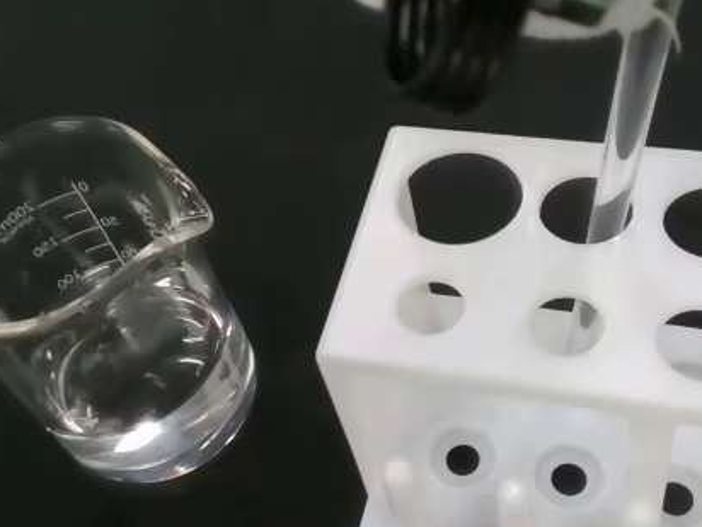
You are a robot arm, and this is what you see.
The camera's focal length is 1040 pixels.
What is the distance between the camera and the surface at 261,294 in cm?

35.7 centimeters

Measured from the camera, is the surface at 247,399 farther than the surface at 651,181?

yes

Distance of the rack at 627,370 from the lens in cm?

22.1 centimeters

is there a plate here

no

